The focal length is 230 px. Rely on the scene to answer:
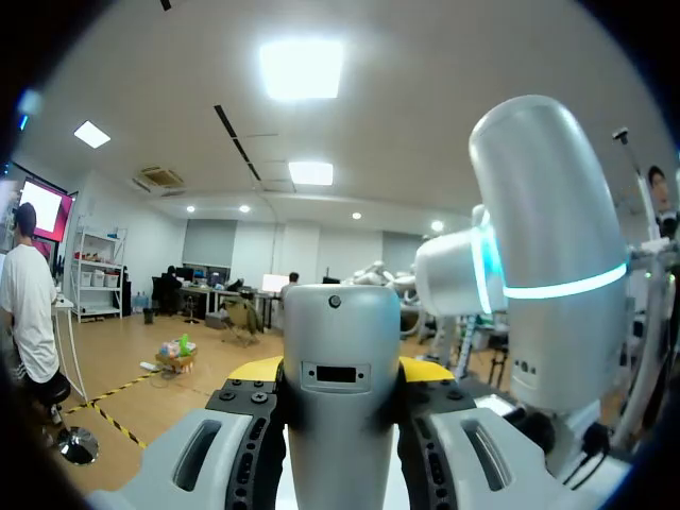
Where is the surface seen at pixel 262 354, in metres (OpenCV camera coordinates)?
(-1.168, 1.294, 2.854)

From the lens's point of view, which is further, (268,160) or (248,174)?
(248,174)

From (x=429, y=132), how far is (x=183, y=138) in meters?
2.830

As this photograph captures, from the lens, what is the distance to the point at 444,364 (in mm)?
1906

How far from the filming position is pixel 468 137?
1878mm

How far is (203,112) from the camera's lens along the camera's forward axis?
1531 millimetres

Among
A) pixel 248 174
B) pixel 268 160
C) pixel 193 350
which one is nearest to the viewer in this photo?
pixel 193 350

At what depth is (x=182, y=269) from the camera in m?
4.483

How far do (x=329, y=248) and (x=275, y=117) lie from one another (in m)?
3.214

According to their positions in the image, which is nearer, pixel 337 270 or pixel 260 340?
pixel 260 340

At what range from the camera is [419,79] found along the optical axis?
4.161 feet

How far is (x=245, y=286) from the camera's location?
4.554 meters

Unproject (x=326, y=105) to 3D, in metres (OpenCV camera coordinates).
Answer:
(-0.173, -1.446, 1.698)

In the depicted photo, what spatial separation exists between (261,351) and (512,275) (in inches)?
134.89

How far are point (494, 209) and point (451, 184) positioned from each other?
343.6cm

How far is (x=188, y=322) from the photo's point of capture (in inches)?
145.51

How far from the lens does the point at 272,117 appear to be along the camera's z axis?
5.979 ft

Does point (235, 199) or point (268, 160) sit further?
point (235, 199)

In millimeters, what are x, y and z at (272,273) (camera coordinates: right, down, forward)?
(-1569, 228, 4670)

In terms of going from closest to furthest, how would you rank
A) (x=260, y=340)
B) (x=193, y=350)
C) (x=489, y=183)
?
(x=489, y=183) → (x=193, y=350) → (x=260, y=340)

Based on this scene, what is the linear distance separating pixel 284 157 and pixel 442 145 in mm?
1957

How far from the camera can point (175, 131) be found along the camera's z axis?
1.689 metres

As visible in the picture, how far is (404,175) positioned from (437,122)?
1.199 metres
